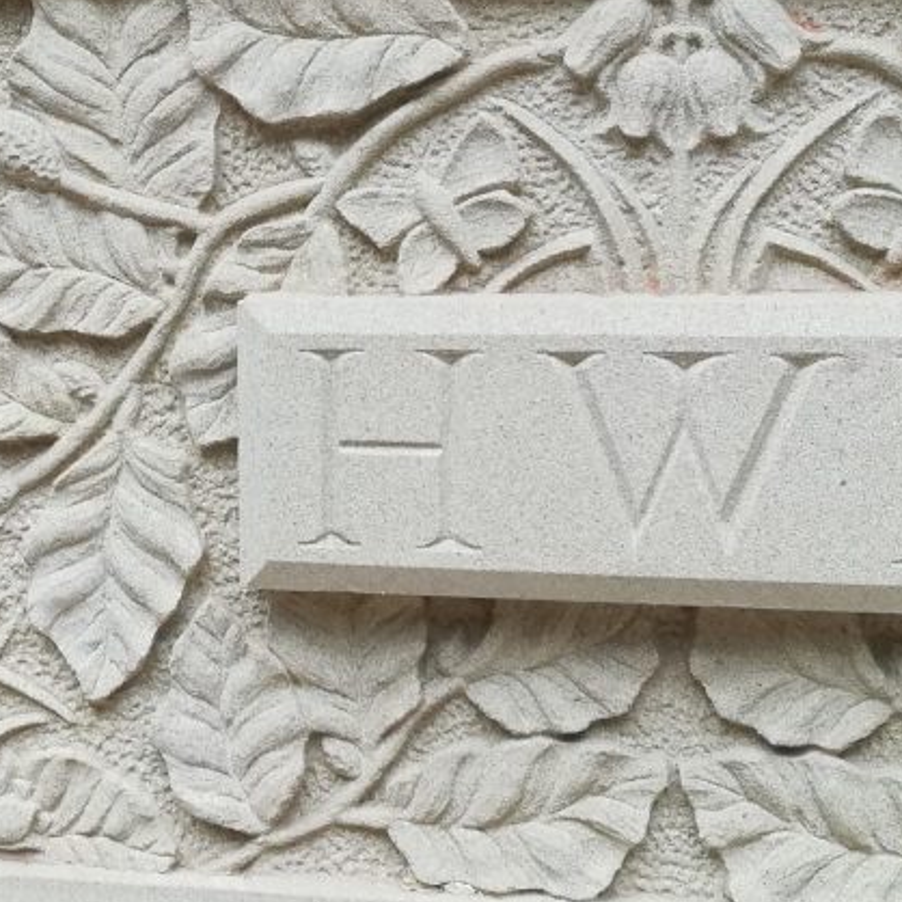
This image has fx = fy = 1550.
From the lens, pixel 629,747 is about 69.2 centimeters away.
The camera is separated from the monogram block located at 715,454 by 64.5 centimeters.
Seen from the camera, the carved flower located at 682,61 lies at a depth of 66.5 centimeters.
